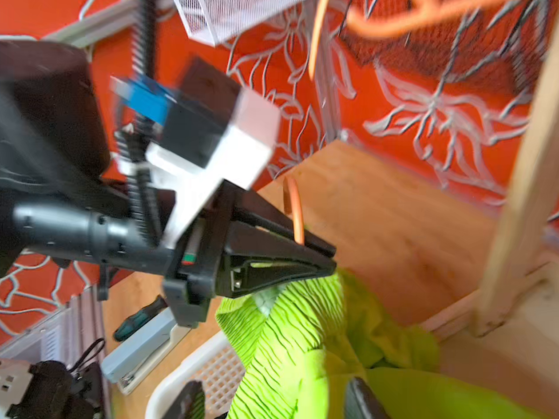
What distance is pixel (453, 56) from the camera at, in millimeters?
I'd say 504 millimeters.
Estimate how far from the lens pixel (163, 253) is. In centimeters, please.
17.8 centimeters, roughly.
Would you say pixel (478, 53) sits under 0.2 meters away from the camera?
No.
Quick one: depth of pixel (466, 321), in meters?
Roughly 0.404 meters from the viewpoint.
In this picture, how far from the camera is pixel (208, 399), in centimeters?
40.0 centimeters from the camera.
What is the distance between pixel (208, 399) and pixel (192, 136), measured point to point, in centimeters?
39.3 centimeters
